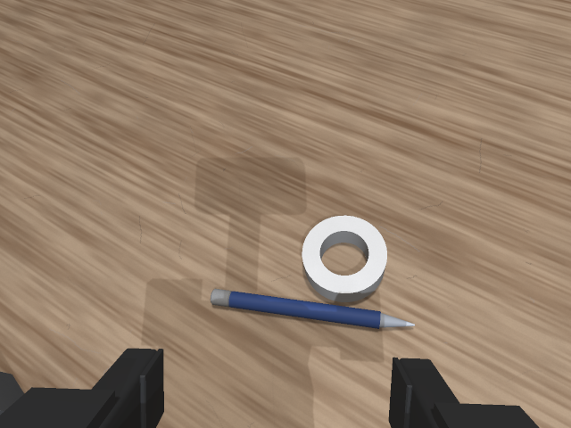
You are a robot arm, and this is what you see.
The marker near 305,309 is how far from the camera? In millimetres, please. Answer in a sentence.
The marker near 305,309 sits 274 millimetres from the camera.
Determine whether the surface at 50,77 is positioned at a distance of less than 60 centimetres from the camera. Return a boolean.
True
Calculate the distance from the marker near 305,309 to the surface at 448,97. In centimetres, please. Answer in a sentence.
The segment joining the marker near 305,309 and the surface at 448,97 has a length of 21.7 centimetres.
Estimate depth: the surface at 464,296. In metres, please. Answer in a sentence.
Relative to the camera, the surface at 464,296 sits at a depth of 0.276 metres.
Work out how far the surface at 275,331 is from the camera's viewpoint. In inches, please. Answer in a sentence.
The surface at 275,331 is at a depth of 11.0 inches.
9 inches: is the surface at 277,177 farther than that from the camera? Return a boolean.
True
